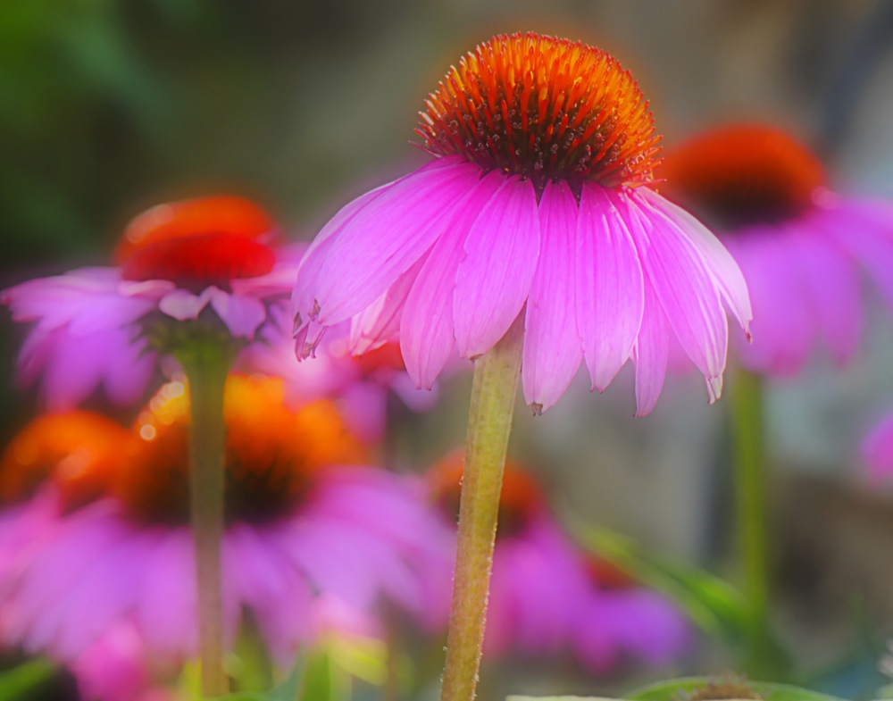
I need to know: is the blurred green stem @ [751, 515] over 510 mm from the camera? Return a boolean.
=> False
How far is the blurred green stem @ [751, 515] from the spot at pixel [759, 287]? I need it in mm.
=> 42 mm
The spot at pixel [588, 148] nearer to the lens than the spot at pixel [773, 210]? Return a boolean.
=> True
